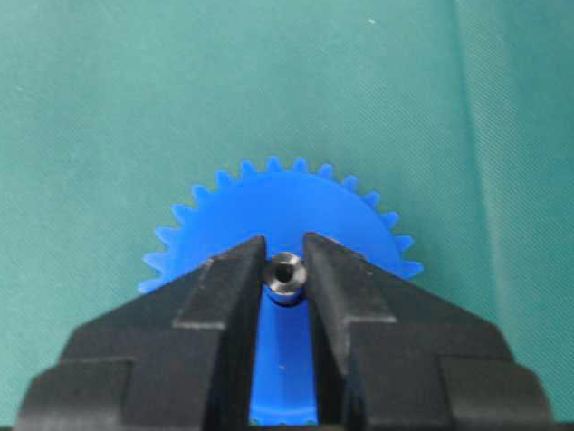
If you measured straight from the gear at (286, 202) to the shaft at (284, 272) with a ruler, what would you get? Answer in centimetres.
Going straight from the gear at (286, 202) to the shaft at (284, 272) covers 2.8 cm.

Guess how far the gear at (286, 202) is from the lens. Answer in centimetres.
The range from the camera to the gear at (286, 202) is 17.8 cm.

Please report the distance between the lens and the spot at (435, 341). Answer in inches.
The spot at (435, 341) is at a depth of 3.4 in.

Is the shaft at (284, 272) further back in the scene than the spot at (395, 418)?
yes

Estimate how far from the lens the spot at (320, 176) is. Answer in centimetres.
The spot at (320, 176) has a depth from the camera of 18.8 cm.

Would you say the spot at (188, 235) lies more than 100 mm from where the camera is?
yes

